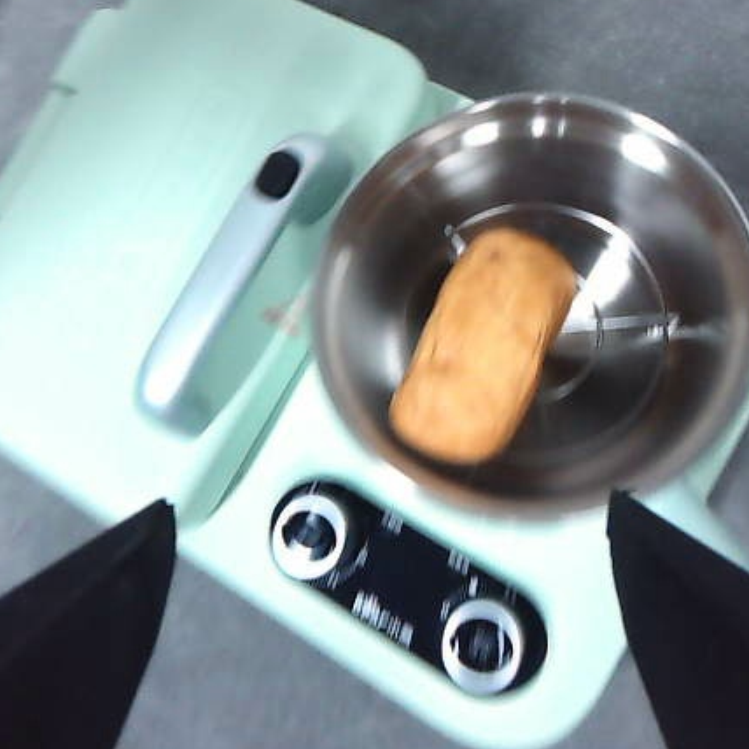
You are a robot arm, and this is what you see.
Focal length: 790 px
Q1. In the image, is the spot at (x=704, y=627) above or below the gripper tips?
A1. below

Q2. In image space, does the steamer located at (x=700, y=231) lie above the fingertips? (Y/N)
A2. Y

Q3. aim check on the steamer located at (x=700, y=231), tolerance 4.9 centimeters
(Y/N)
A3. N

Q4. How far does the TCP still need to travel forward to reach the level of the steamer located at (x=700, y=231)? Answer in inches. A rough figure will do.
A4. 6

